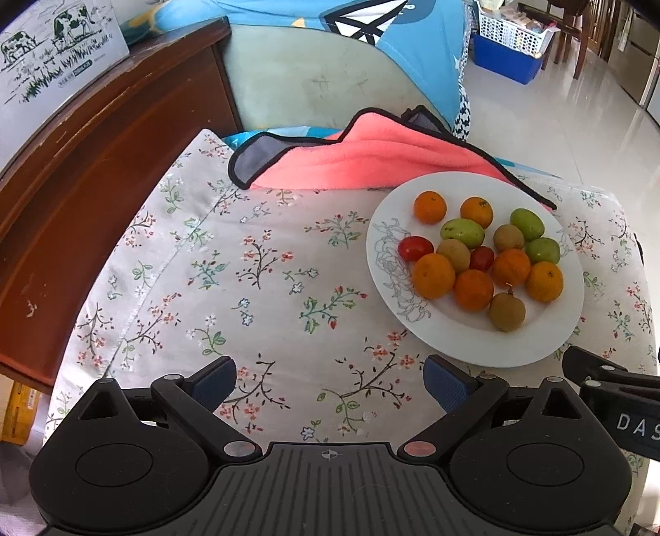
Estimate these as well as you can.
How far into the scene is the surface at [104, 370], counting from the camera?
22.4 centimeters
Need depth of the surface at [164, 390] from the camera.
8.3 centimeters
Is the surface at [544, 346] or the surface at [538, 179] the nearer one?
the surface at [544, 346]
